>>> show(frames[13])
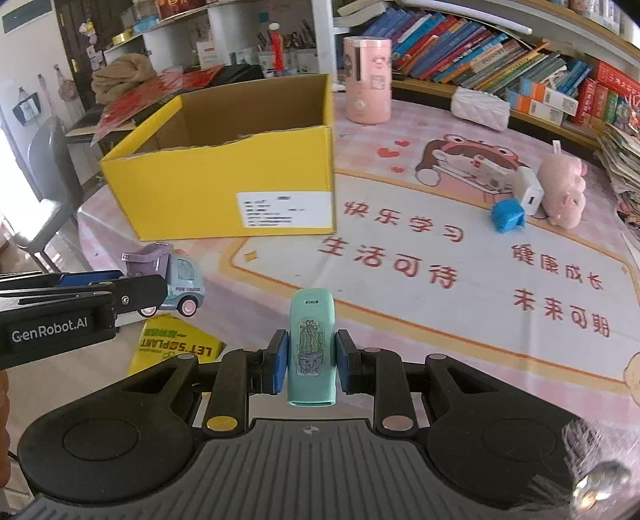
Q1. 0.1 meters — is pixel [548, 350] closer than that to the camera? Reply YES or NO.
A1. NO

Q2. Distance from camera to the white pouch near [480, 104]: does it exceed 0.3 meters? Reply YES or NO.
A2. YES

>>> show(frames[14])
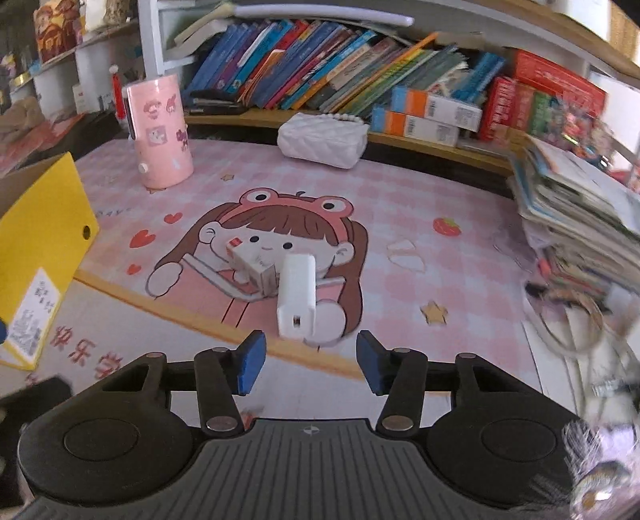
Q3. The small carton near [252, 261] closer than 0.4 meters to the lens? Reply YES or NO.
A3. YES

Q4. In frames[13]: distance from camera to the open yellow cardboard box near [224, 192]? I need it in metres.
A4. 0.269 meters

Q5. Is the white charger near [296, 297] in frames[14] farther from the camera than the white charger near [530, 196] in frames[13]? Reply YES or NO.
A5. NO

